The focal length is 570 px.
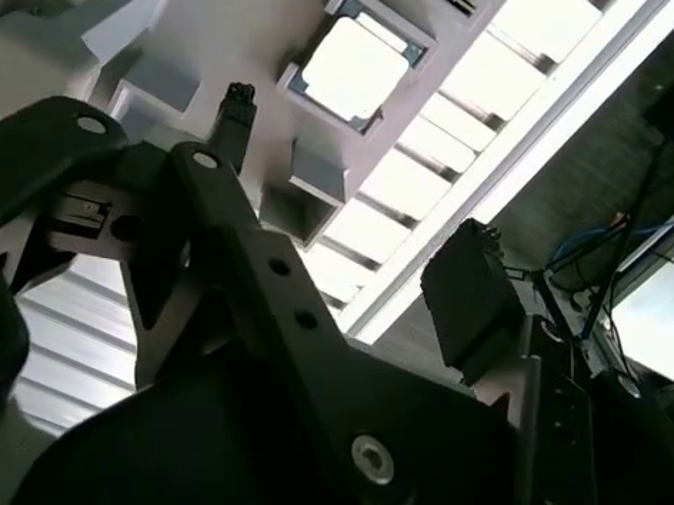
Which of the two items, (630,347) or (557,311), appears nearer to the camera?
(557,311)

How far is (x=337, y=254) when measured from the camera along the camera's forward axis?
37.2cm

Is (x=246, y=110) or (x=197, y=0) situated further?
(x=197, y=0)

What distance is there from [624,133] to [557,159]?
0.146 meters

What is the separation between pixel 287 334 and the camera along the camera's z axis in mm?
75

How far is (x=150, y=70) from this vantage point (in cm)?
27.7

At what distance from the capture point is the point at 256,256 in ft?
0.283

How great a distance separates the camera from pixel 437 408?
0.085 metres

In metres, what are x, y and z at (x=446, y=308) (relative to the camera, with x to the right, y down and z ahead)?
(0.027, 0.014, 0.141)

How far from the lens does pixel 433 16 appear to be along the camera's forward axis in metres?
0.276

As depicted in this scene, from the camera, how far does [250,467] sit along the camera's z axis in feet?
0.214

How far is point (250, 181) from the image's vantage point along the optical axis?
0.331 m

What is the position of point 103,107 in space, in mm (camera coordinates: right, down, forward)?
(-129, -80, 304)

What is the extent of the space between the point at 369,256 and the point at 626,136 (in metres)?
1.096

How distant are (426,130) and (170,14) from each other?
15.1 cm

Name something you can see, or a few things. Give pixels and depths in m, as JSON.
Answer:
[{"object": "cpu", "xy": [353, 72], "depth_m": 0.278}]

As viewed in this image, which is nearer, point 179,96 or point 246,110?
point 246,110

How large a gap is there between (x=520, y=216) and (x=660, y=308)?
38.3 cm
